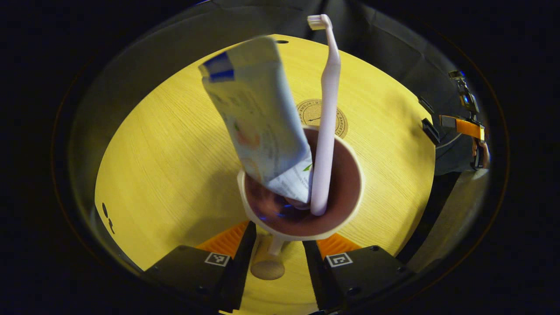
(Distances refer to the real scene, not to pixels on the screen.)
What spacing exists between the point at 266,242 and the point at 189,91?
1.063 ft

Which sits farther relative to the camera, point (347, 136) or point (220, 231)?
point (347, 136)

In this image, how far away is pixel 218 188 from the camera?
0.16 m

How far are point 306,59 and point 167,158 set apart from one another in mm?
388

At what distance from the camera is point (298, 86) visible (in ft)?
0.73

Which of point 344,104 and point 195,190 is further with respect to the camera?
point 344,104

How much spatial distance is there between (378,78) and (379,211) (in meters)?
0.44

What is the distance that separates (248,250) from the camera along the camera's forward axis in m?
0.09

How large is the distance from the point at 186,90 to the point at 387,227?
18.79 inches

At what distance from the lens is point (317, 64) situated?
0.855 feet

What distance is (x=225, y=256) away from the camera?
6.1 cm

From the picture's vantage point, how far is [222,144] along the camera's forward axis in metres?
0.18

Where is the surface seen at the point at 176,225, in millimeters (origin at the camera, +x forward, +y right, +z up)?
(136, -144, -103)

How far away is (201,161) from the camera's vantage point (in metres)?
0.17

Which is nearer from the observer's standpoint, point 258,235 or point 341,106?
point 258,235

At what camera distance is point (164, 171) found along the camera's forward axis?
0.517ft

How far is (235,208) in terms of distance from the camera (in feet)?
0.51

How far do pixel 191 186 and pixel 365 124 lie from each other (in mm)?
300

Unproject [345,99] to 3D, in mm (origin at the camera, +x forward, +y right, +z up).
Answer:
(225, 128, 134)

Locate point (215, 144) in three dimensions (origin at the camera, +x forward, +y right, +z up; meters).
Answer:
(0.178, -0.088, 0.026)

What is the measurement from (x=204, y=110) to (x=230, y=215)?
7.25 inches
